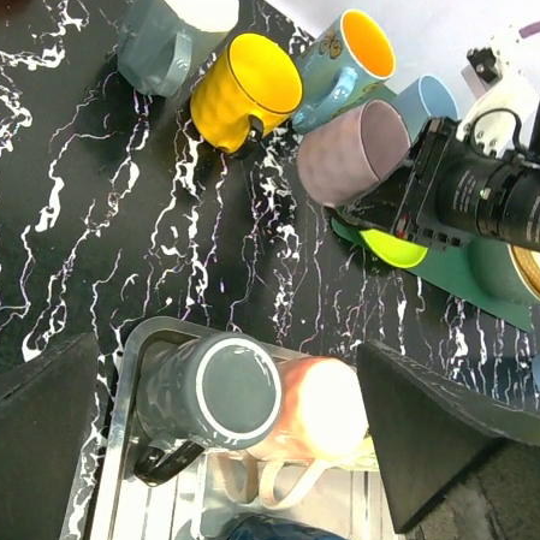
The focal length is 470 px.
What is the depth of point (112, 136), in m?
0.429
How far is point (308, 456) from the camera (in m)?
0.364
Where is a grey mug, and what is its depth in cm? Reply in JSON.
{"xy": [168, 34], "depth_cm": 37.5}
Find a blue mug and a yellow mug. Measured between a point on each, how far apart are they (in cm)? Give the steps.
Blue mug: at (348, 63), depth ≈ 47.9 cm
Yellow mug: at (251, 90), depth ≈ 45.2 cm
Gap across the image ≈ 10.8 cm
Depth gap = 47.9 − 45.2 = 2.7 cm
Distance = √(gap across the image² + depth gap²) = √(10.8² + 2.7²) = 11.1 cm
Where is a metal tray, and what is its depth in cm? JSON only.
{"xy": [168, 527], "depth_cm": 36.5}
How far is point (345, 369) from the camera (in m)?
0.387
